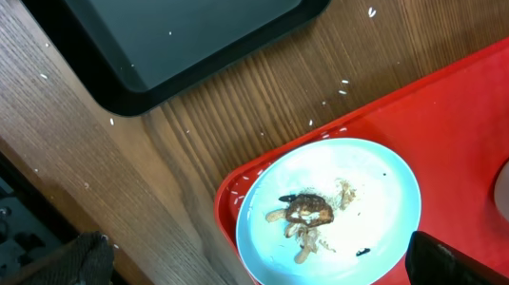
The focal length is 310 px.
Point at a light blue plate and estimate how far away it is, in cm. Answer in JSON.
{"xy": [355, 160], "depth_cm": 29.2}
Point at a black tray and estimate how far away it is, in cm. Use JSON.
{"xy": [127, 100], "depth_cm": 24.3}
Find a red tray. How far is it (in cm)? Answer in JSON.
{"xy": [462, 118], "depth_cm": 30.2}
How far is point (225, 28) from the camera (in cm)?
24.7
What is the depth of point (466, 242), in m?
0.357
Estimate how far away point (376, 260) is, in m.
0.333
